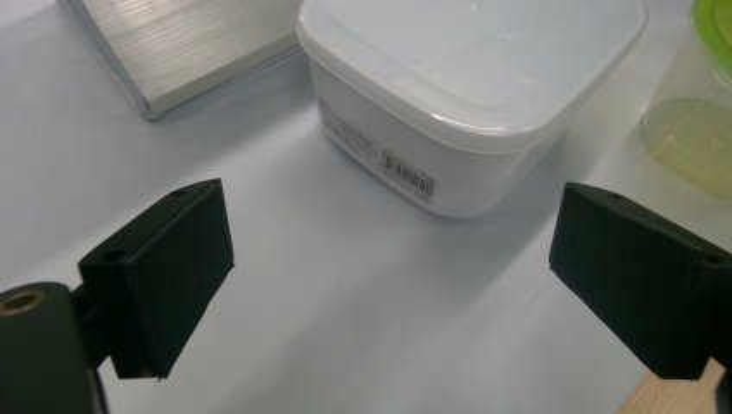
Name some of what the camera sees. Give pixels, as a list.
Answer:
- white container [466, 95]

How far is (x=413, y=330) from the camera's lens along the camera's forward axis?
5.79 inches

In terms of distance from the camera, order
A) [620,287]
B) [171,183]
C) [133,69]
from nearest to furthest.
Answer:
1. [620,287]
2. [171,183]
3. [133,69]

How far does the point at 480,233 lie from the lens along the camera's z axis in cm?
17.0

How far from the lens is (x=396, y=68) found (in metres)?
0.134

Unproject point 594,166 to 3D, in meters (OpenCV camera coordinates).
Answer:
(0.118, -0.021, 0.192)

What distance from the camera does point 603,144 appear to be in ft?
0.656

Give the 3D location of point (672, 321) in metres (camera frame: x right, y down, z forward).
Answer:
(0.055, 0.021, 0.067)

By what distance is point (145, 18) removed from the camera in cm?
23.3

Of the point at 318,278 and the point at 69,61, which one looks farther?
the point at 69,61

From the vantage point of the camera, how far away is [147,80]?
0.202m

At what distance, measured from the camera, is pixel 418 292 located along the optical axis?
155 millimetres

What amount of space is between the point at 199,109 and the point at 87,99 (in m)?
0.068

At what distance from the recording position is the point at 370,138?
0.160 meters

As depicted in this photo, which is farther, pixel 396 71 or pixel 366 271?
pixel 366 271

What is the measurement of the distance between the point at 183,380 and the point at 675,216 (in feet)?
0.741

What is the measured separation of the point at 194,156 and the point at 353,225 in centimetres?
9.2

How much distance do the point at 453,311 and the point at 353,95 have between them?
3.76 inches
